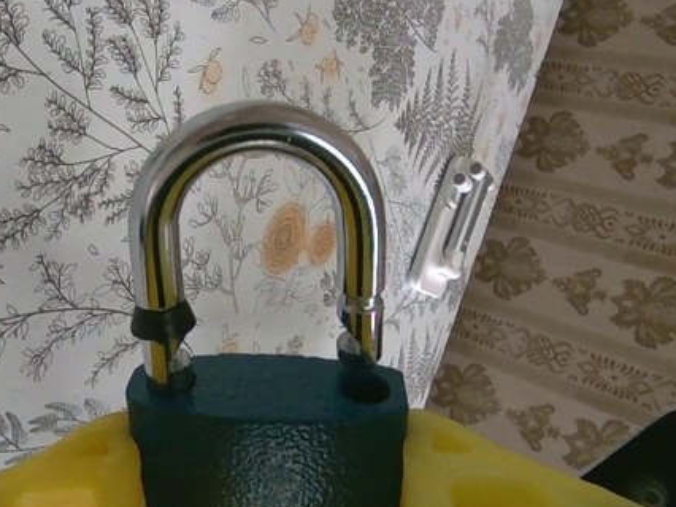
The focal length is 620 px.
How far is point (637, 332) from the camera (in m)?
0.58
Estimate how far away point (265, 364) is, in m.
0.09
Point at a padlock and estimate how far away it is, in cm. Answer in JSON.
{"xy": [268, 464], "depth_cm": 7.8}
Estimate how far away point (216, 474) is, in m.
0.08
